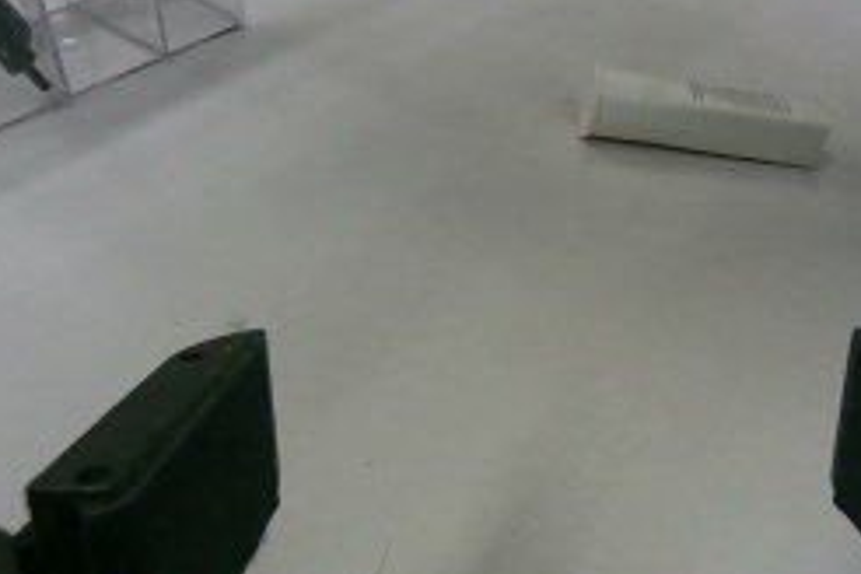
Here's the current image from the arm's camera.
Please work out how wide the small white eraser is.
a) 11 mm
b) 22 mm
b) 22 mm
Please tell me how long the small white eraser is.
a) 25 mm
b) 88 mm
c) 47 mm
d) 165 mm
b) 88 mm
